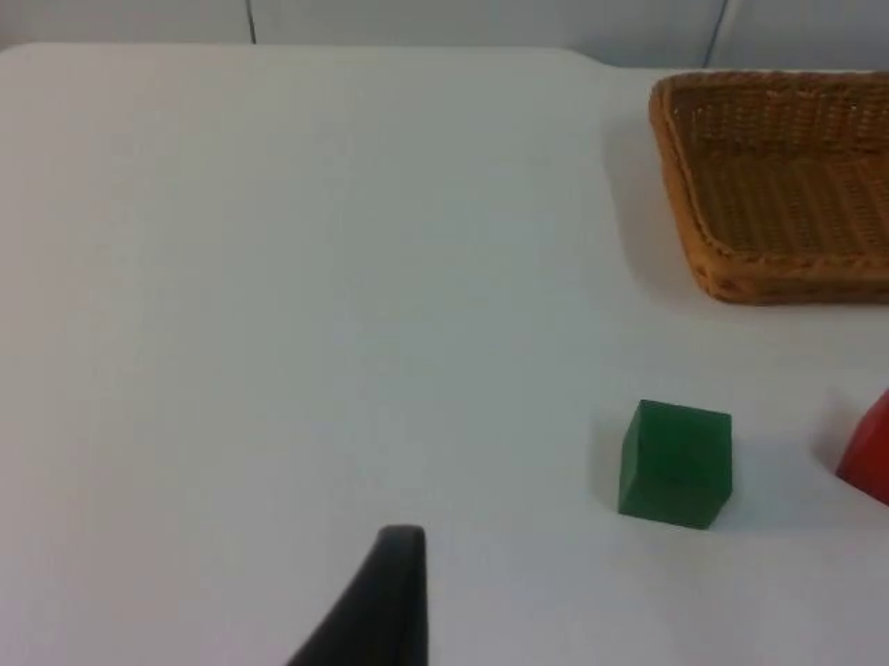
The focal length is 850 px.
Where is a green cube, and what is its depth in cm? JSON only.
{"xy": [675, 462], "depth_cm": 44.8}
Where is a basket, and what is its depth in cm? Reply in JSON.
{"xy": [723, 264], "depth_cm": 51.5}
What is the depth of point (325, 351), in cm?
53.6
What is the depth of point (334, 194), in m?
0.622
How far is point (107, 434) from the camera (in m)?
0.492
